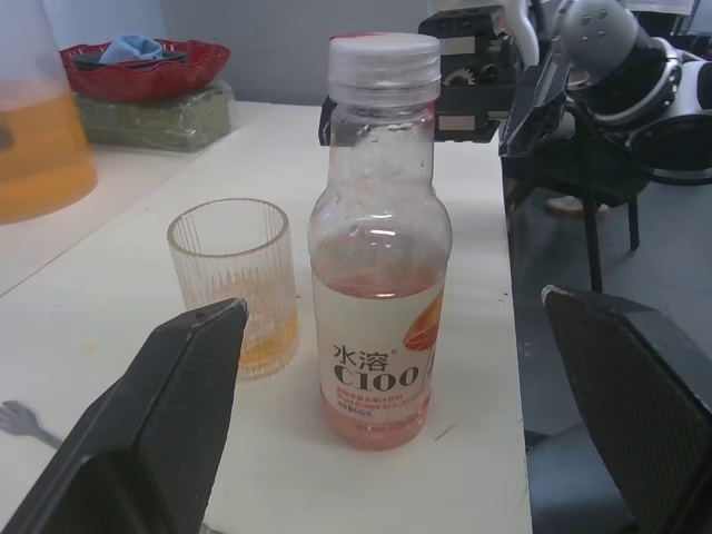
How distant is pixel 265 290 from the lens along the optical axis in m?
0.240

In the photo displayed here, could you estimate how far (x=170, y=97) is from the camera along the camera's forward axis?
0.547m

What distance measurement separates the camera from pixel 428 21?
0.213m

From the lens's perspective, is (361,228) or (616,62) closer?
(361,228)

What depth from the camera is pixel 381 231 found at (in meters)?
0.172

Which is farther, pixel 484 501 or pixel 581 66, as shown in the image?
pixel 581 66

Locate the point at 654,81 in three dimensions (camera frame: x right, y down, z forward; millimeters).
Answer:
(205, -127, 296)

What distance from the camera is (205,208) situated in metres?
0.268

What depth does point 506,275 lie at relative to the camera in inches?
14.20

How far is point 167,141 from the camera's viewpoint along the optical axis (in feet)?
1.824

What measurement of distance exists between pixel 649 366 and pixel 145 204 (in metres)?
0.496

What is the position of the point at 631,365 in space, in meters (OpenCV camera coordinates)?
(0.044, 0.016, 0.070)

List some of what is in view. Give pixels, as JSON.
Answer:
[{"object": "glass", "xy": [233, 284]}]

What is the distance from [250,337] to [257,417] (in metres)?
0.046

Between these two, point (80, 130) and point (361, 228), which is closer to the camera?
point (361, 228)

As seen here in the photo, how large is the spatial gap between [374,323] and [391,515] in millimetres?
96

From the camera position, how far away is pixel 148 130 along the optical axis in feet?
1.794

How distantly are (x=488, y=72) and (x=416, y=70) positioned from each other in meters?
0.086
